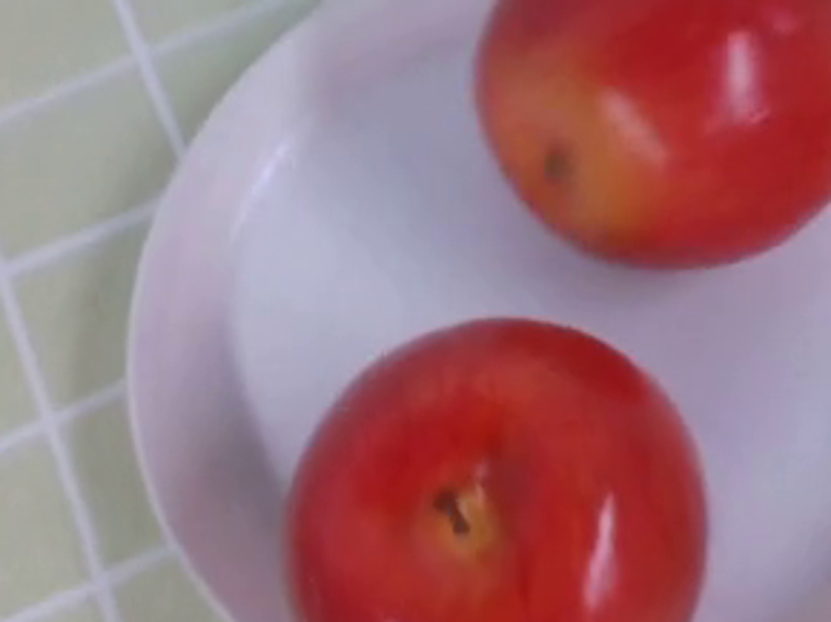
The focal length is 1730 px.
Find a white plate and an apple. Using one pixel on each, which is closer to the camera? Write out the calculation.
White plate: pixel (336, 219), depth ≈ 40.2 cm
Apple: pixel (497, 520), depth ≈ 30.1 cm
Compare the depths: 30.1 < 40.2
Closer: apple
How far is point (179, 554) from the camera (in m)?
0.359
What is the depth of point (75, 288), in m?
0.406
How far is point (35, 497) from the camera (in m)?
0.387
